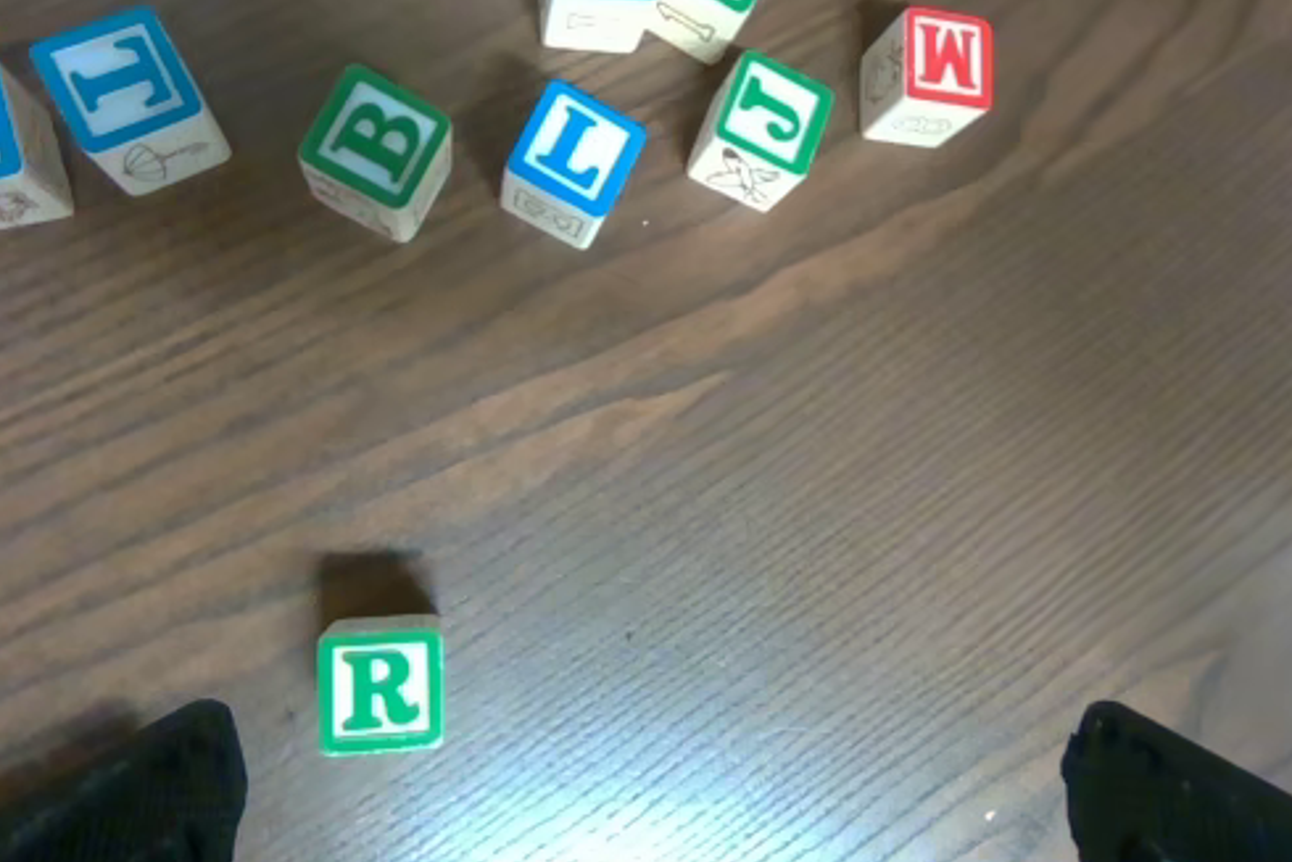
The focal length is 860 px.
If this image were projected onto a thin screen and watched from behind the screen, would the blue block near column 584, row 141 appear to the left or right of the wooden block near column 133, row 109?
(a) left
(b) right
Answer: (a)
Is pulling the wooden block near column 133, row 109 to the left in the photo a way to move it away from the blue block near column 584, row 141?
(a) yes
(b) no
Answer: (a)
